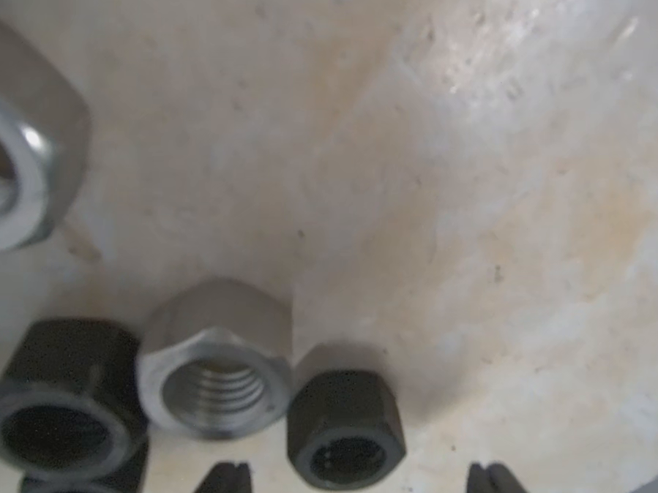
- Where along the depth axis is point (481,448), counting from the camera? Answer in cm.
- 11.9 centimetres
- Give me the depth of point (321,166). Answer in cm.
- 7.2 centimetres
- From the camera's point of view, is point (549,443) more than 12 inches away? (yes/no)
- no
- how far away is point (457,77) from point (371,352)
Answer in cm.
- 5.2 centimetres
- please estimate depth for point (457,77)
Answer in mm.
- 66 millimetres
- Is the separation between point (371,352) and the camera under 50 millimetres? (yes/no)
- no
